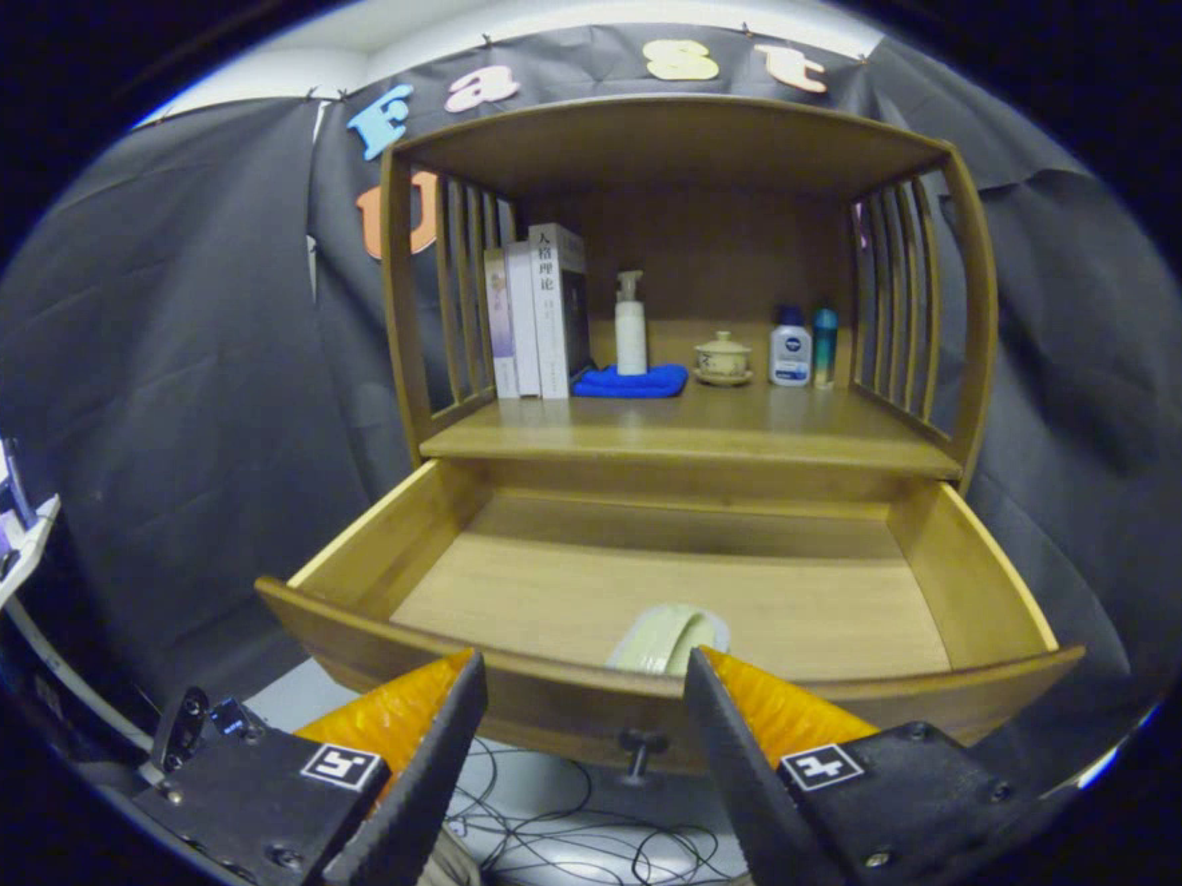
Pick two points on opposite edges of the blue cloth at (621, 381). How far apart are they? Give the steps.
True span: about 15.0 cm
Edge pixels: (575, 382), (685, 380)
Apparent span = sqrt((685 - 575)^2 + (382 - 380)^2) = 110 px
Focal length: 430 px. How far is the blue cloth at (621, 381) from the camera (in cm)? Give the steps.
Depth = focal length * true span / apparent span = 430 * 15.0 / 110 = 58.6 cm
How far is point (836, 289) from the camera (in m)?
0.519
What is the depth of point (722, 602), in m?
0.354
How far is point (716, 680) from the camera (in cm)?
11.6
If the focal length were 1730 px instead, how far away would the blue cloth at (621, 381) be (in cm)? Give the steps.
Depth = focal length * true span / apparent span = 1730 * 15.0 / 110 = 235.9 cm
